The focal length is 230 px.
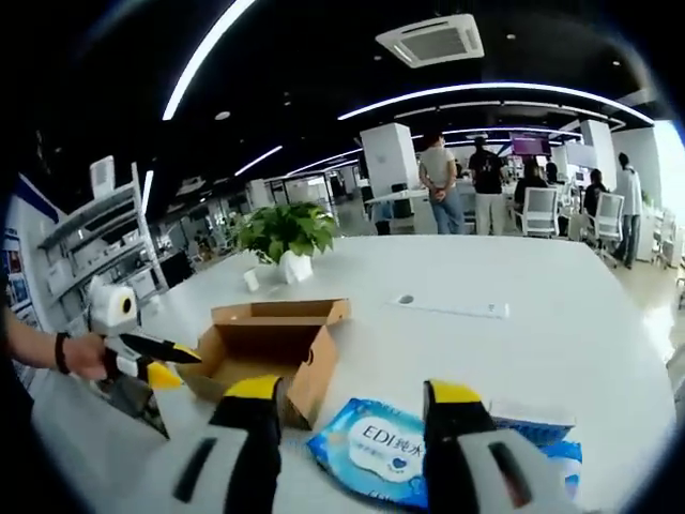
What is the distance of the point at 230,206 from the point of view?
521.0cm

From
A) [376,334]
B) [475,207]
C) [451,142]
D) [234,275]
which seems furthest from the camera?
[451,142]

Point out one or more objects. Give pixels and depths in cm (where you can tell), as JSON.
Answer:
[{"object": "flat white strip", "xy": [450, 308], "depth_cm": 47.3}, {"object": "tabletop", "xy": [558, 332]}, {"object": "box", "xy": [268, 344], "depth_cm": 42.3}]

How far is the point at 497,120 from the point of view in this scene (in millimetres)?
3964

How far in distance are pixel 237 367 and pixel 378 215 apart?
3.958 meters

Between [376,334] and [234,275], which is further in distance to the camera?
[234,275]

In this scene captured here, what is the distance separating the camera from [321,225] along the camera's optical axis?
765mm

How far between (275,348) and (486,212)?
9.079 feet

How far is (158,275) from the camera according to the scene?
1.549m

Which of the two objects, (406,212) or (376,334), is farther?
(406,212)

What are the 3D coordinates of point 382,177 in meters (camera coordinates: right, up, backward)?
(0.777, 2.530, -5.373)

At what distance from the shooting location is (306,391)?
0.275 meters

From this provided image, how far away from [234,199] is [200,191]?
1.031 meters

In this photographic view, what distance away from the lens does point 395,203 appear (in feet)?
13.496

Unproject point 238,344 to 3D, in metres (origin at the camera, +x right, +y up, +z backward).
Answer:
(-0.258, -0.155, -0.448)

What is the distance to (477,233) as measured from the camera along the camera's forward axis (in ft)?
8.403

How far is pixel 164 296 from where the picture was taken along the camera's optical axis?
3.789 feet

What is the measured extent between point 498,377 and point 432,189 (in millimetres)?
2478
